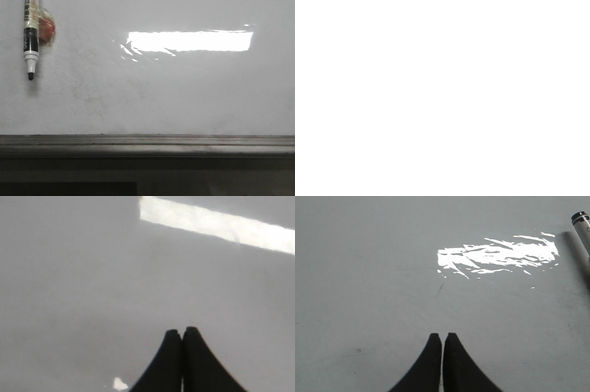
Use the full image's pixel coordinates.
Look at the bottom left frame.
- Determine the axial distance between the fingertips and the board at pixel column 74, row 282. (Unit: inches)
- 3.6 in
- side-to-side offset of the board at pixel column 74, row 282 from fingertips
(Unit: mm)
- left 71 mm
